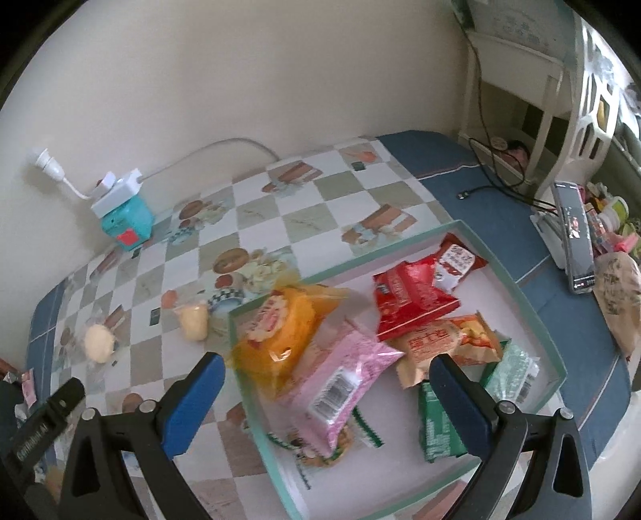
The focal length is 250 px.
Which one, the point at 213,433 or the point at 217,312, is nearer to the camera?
the point at 213,433

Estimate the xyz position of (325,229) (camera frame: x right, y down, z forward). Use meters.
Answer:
(0.001, -0.067, 0.313)

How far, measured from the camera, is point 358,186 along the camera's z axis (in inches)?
13.99

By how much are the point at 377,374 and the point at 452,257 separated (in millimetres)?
151

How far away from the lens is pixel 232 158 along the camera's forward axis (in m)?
0.39

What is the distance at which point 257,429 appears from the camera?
0.578ft

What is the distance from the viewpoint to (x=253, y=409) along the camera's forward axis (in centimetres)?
19.0

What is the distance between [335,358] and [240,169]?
1.296 feet

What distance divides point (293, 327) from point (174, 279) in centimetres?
22.8

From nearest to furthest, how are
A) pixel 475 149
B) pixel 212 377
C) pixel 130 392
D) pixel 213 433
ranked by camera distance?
pixel 212 377, pixel 213 433, pixel 130 392, pixel 475 149

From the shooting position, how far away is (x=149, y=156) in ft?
1.01

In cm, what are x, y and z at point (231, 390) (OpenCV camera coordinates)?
(-9.4, 11.0, 21.9)

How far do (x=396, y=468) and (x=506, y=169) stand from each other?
0.54 metres

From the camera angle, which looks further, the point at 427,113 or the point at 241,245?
the point at 427,113

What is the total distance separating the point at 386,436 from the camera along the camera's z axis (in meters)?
0.18

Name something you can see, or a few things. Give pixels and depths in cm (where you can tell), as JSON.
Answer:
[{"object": "phone", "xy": [575, 236]}, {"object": "red packet", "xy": [408, 295], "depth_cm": 19.3}, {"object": "orange packet", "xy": [281, 332], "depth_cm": 17.7}, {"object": "green packet", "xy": [438, 423], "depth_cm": 15.7}, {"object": "shallow tray", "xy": [532, 316], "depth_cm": 19.2}, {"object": "pink packet", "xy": [340, 380], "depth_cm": 16.5}]

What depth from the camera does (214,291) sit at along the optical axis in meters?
0.28

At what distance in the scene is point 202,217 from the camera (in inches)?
14.47
